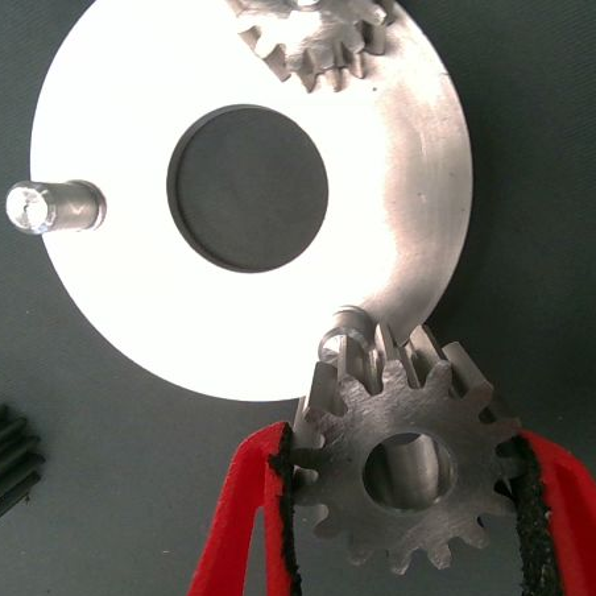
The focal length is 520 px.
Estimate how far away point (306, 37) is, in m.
0.120
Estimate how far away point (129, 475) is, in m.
0.184
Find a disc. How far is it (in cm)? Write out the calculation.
Position in the image: (141, 69)
Opposite edges: (107, 200), (470, 200)
Size in pixels = 470 - 107 = 363 px
Real size: about 11.2 cm
Depth = focal length * real size / size in pixels = 520 * 11.2 / 363 = 16.0 cm
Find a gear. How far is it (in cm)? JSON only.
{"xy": [306, 38], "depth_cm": 12.0}
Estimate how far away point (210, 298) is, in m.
0.165
